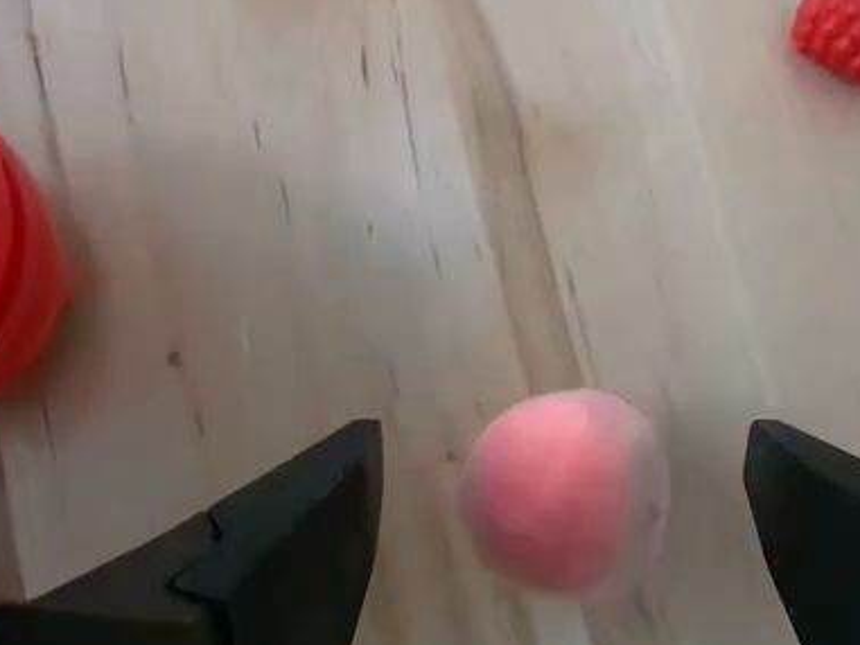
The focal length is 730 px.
**Question:** Point to the small pink ball, then give the depth in inches. If it isn't there, say "not visible".
**Answer:** x=565, y=490, 4.2in

